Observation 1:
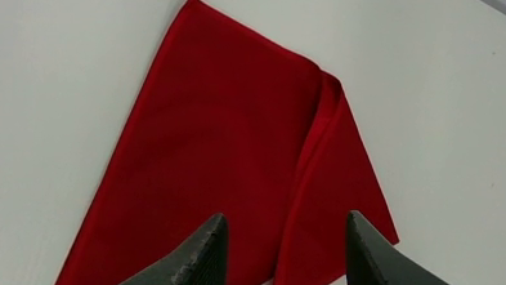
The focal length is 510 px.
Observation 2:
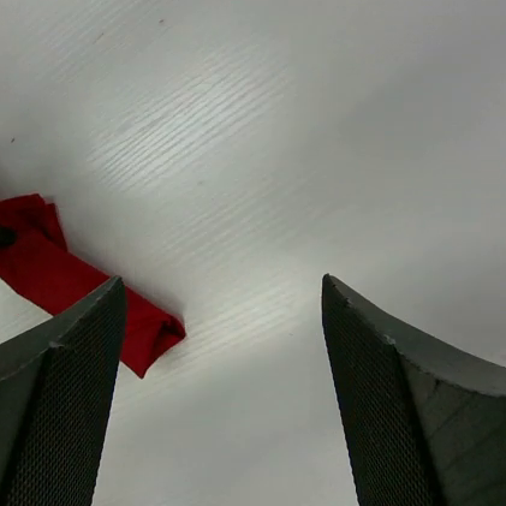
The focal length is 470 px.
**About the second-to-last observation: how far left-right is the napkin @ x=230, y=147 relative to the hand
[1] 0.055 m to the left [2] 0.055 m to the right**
1

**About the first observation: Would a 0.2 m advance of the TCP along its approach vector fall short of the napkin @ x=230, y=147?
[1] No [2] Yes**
2

